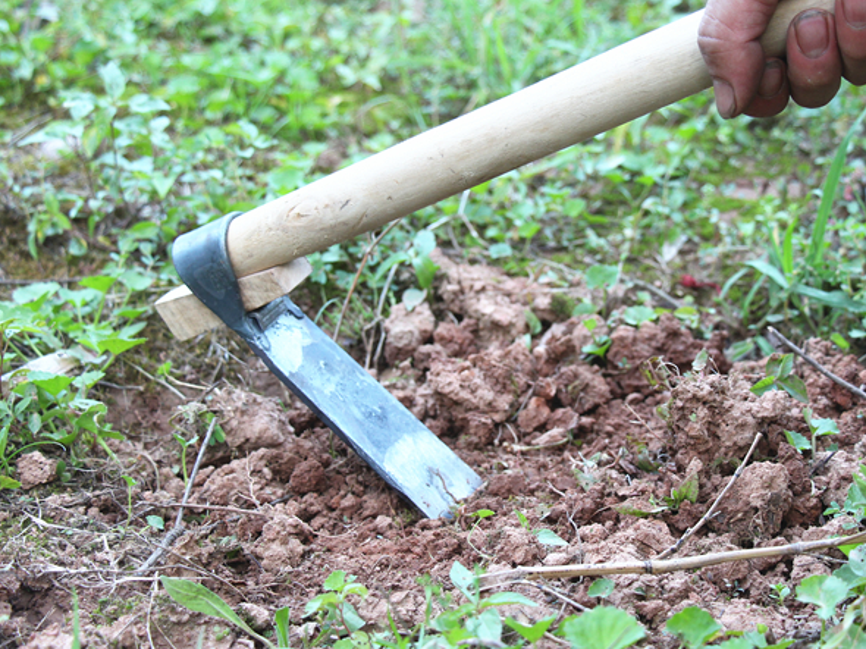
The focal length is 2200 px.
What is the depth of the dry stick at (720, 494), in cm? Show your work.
Endpoints: (762, 436), (660, 559)
Physical span ~ 6.9 cm
Apparent span = sqrt((762 - 660)**2 + (559 - 436)**2) = 160 px
Distance from the camera = focal length * physical span / apparent span = 2200 * 6.9 / 160 = 94.9 cm
